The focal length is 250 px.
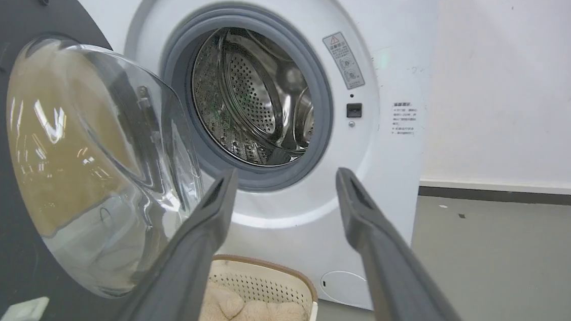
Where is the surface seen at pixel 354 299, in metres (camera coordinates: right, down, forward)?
(0.156, 0.316, 0.558)

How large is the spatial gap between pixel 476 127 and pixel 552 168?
27.9 cm

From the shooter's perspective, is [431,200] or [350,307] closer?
[350,307]

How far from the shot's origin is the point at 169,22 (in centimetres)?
42.4

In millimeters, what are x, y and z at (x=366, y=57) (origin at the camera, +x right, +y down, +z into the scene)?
(112, -141, 341)

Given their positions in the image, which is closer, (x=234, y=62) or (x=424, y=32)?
(x=424, y=32)

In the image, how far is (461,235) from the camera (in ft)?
2.490

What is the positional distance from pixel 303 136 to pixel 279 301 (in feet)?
1.646

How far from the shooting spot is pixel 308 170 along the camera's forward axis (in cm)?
46.0

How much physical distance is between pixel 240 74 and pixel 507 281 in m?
0.965

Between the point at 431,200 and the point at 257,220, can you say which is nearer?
the point at 257,220

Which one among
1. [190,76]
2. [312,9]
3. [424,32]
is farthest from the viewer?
[190,76]

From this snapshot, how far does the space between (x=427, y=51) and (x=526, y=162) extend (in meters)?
0.781

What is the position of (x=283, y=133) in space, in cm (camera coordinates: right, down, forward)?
(-0.8, -9.6, 87.7)

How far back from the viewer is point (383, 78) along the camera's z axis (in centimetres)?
33.5

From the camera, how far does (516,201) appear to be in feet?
2.745

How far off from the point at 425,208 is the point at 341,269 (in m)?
0.529

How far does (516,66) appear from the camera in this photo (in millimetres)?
687

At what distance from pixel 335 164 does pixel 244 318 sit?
1.142ft

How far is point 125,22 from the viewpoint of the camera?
429mm

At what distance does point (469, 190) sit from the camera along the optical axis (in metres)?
0.873

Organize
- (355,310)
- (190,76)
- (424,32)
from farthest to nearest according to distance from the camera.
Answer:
(355,310), (190,76), (424,32)

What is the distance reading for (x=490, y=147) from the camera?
0.798 meters
